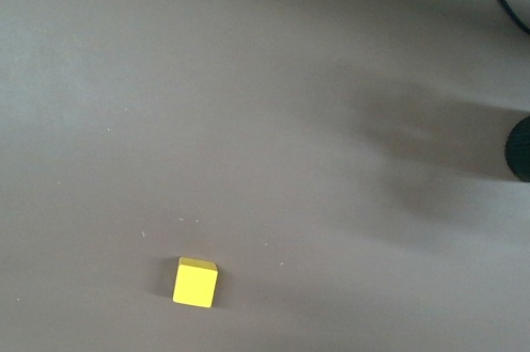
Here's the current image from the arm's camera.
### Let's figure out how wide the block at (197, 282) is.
5.1 cm

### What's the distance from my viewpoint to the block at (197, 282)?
52.4 cm

